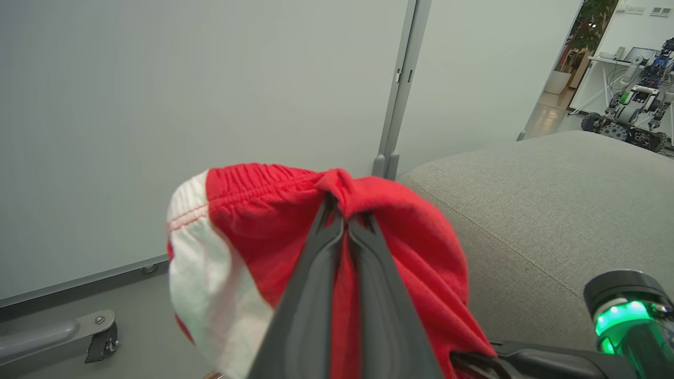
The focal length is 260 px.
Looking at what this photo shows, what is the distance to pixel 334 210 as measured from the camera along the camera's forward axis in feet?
0.30

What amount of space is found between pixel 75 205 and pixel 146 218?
0.12 meters

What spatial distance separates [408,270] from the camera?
0.10 m

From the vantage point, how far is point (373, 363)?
0.171ft

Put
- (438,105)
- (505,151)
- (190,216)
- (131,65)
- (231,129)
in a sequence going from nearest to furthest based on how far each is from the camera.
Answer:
1. (190,216)
2. (131,65)
3. (231,129)
4. (505,151)
5. (438,105)

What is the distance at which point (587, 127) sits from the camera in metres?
2.33

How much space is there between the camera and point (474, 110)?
98.7 cm

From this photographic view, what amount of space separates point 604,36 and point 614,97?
1210mm

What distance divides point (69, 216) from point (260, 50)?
464mm

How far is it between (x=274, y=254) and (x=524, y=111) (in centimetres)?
150.0

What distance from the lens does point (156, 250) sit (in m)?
0.57

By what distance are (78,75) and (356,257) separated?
518mm

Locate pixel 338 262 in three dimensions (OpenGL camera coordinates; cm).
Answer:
(0.0, -2.5, -8.0)

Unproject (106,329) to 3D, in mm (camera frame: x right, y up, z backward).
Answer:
(-418, -268, -441)

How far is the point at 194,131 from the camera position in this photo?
494mm

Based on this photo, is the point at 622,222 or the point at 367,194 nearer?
the point at 367,194

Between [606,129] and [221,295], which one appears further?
[606,129]

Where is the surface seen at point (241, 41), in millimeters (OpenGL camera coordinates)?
(-174, 255, -462)

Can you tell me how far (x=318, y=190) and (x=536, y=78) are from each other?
145.5 cm

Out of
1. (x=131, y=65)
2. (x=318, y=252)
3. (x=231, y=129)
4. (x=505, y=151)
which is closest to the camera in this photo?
(x=318, y=252)

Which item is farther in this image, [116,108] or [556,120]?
[556,120]

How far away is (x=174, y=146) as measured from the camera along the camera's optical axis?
0.49 meters

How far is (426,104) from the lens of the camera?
2.709 feet
